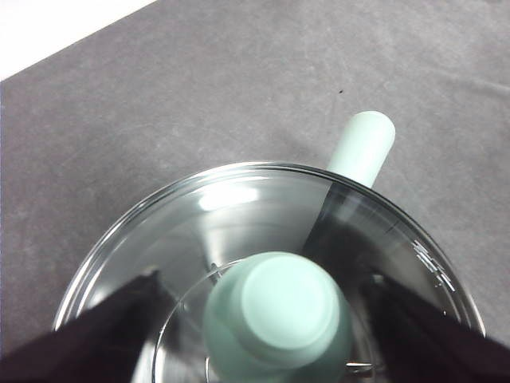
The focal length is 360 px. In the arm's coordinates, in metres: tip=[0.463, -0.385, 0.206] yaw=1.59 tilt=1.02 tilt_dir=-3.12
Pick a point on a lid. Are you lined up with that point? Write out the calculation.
Lid: at (240, 231)
Where the gripper would land if lowered vertically: (263, 278)
Offset right in the image ≈ -0.011 m
Offset up in the image ≈ 0.039 m
Image right, in the arm's axes = (cos(yaw), sin(yaw)) = (cos(1.59), sin(1.59)) = (-0.019, 1.000)
Image up, in the arm's axes = (-sin(yaw), cos(yaw)) = (-1.000, -0.019)
Move = offset right × image right + offset up × image up = -0.011 × (-0.019, 1.000) + 0.039 × (-1.000, -0.019) = (-0.039, -0.012) m
New position = tip + move = (0.463, -0.385) + (-0.039, -0.012) = (0.424, -0.397) m
Distance to move = √((-0.039)² + (-0.012)²) = 0.041 m
Lined up (within 0.02 m)? 0.041 ≥ 0.02, so no
